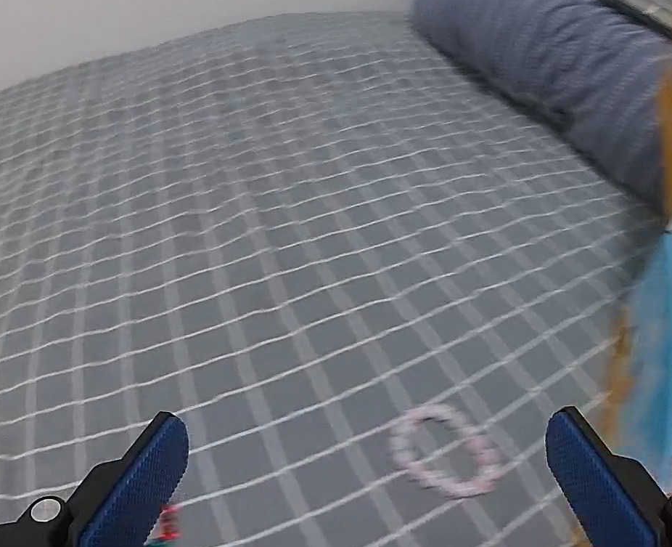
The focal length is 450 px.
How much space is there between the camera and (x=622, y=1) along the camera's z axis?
19.98 inches

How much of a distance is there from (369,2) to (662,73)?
31.10 inches

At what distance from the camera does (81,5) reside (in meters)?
0.746

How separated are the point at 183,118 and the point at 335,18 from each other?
504mm

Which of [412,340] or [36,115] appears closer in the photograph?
[412,340]

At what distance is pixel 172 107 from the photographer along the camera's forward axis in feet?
2.367

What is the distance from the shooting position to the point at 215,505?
259 mm

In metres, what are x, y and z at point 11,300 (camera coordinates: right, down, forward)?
(-0.367, 0.024, 0.406)

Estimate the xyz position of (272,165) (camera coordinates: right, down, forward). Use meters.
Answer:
(-0.086, -0.145, 0.588)

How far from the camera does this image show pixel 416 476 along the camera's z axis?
0.272 meters

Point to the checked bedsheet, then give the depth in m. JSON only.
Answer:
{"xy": [151, 255], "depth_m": 0.456}

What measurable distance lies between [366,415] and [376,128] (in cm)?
48.7

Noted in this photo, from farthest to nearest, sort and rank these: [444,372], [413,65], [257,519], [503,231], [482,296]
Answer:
[413,65]
[503,231]
[482,296]
[444,372]
[257,519]

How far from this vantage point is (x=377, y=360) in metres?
0.349

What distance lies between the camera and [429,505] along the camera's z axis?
0.259m

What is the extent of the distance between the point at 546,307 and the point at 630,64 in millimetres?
404

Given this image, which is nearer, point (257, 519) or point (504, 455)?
point (257, 519)

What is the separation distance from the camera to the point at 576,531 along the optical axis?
9.43 inches
